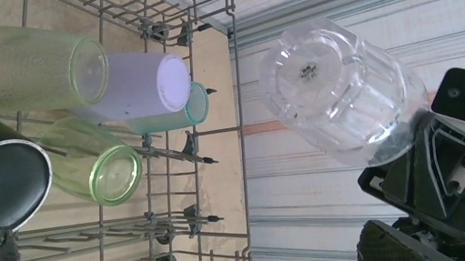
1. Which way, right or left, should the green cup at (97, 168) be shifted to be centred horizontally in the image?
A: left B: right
B
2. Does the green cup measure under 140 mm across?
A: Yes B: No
A
